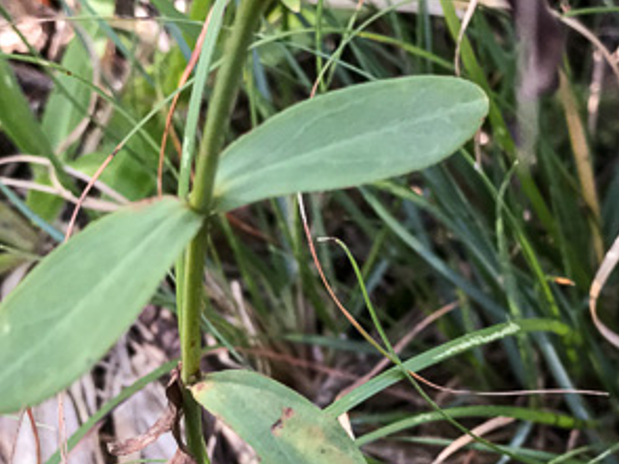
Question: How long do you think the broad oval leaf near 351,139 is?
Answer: 1.5 inches

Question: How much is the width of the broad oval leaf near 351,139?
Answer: 0.5 inches

